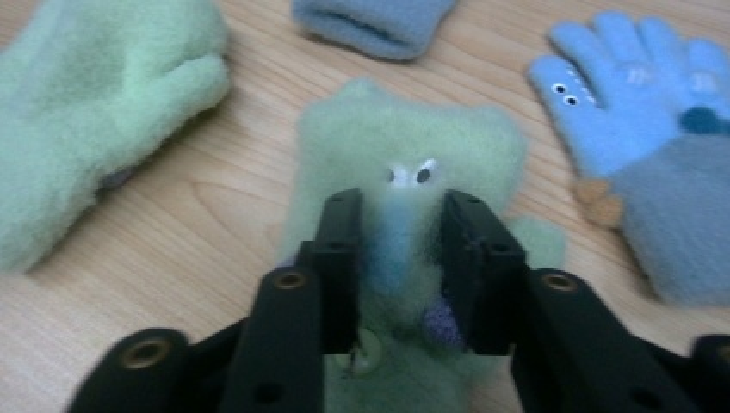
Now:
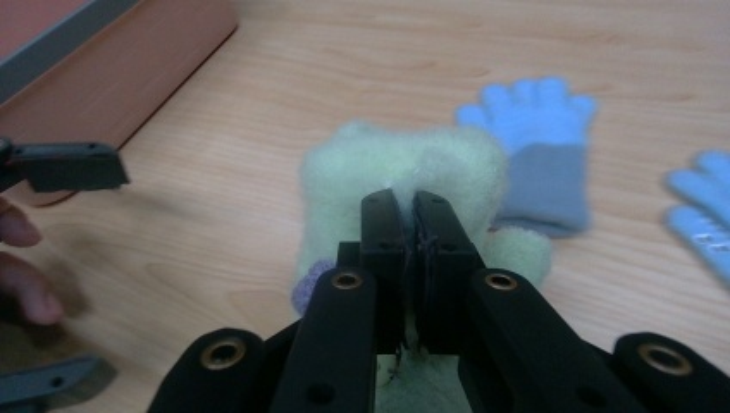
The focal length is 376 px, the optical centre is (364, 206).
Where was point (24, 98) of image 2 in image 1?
out of view
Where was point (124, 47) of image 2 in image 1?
out of view
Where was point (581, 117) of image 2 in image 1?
out of view
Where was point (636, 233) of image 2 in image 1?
[488, 77]
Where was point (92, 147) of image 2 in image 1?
moved
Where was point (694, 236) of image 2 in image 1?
[551, 87]
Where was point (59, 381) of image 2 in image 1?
moved
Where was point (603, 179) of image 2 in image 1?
[478, 19]
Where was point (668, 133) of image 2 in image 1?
out of view
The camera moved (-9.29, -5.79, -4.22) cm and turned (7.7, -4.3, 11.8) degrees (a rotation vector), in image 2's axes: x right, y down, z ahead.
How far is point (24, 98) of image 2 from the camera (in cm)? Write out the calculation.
Same point in image 1: out of view, so can't triangulate
Depth by eye ≈ 21.4 cm
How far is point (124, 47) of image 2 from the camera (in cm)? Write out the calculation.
Same point in image 1: out of view, so can't triangulate
Depth by eye ≈ 26.0 cm
